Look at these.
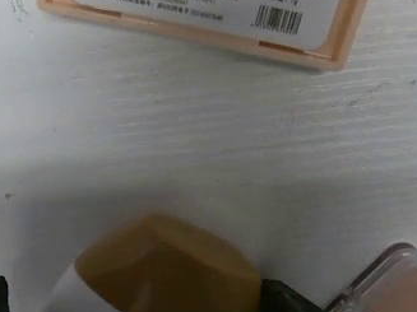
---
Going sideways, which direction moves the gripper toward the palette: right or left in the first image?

right

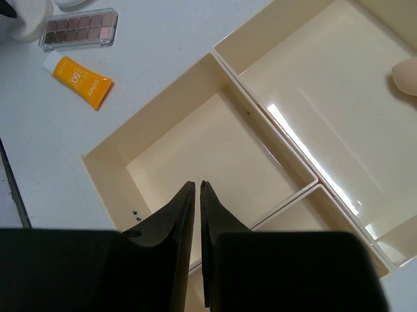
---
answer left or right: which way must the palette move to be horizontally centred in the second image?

right

